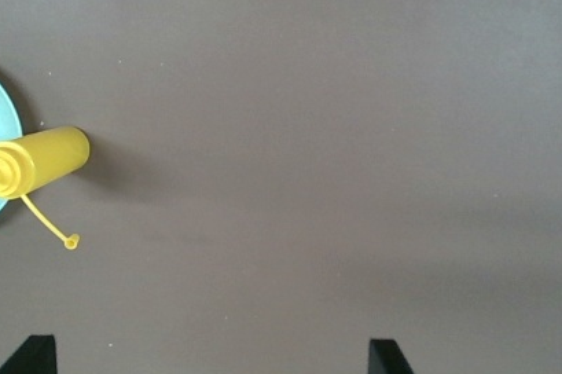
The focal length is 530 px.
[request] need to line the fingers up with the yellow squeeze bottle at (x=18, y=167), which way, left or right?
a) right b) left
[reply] b)
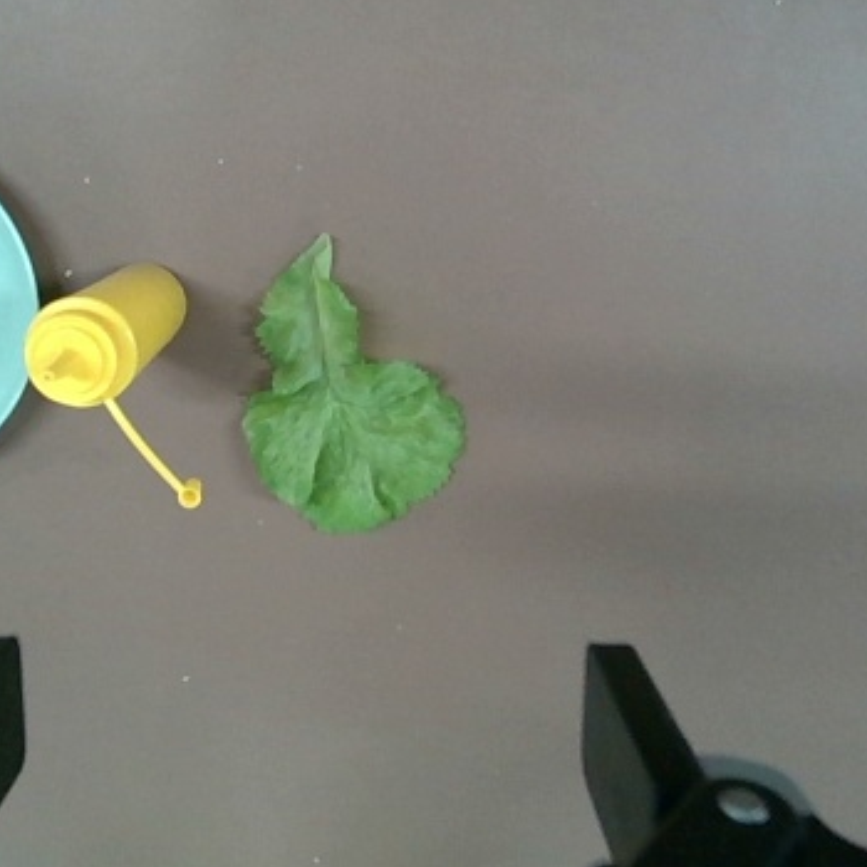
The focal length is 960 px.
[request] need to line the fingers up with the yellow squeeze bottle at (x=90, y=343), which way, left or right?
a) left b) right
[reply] a)
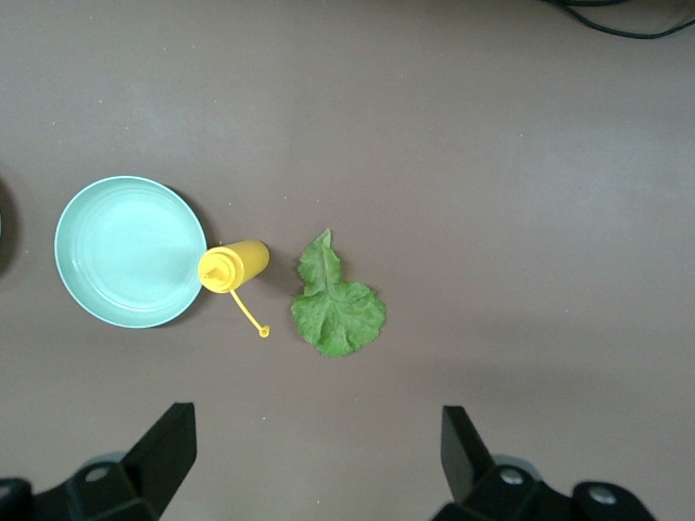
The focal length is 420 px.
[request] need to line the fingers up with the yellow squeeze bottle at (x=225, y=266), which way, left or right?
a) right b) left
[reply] b)
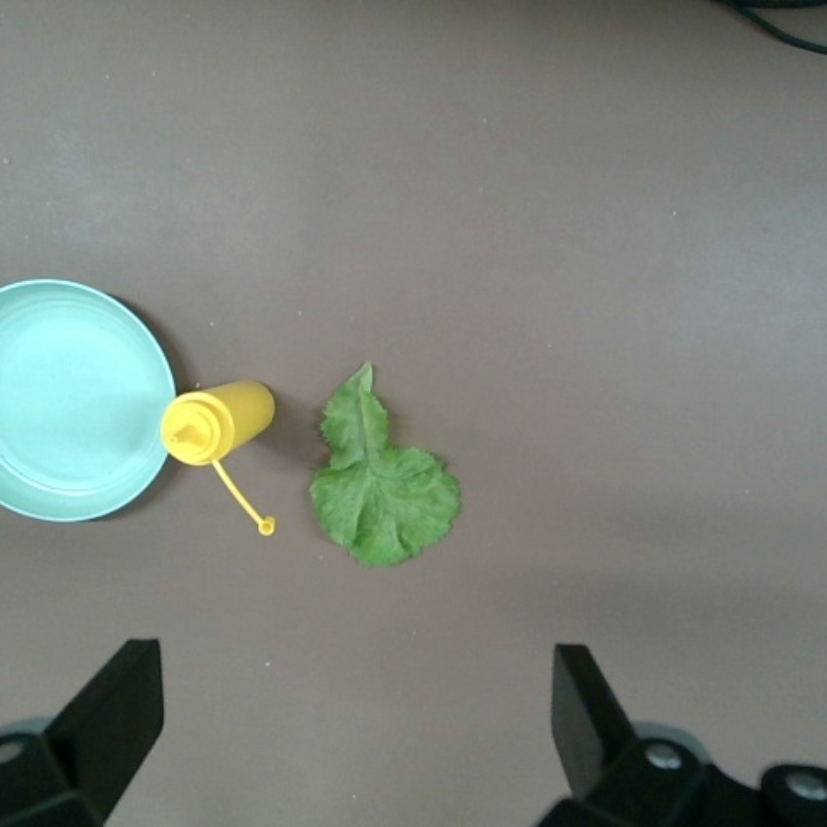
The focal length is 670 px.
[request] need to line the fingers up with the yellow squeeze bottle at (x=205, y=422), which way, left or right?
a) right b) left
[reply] b)
